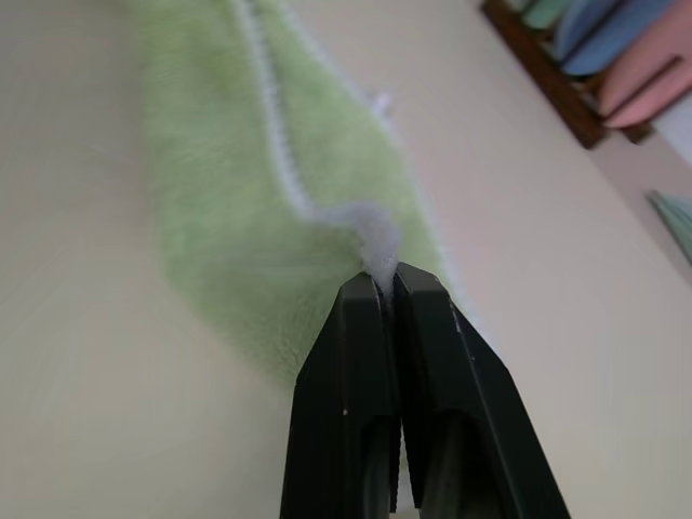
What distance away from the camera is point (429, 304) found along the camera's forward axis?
73mm

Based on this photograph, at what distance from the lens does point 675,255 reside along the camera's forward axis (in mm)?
380

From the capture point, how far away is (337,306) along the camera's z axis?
7.6 centimetres

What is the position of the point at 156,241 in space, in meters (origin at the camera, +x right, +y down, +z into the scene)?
(-0.075, -0.008, 0.172)

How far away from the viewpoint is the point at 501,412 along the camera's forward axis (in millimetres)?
60

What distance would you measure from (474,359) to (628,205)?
412 millimetres

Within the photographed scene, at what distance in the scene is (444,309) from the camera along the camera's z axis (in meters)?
0.072

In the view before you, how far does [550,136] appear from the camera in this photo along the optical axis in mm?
391

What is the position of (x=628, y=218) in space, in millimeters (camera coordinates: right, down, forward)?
(257, -37, 377)

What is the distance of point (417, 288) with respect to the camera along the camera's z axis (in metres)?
0.077

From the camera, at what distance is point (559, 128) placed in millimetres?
406

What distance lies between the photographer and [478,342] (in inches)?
2.71

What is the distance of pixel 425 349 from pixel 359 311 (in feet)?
0.044

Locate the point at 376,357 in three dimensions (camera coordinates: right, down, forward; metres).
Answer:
(0.006, 0.015, 0.065)
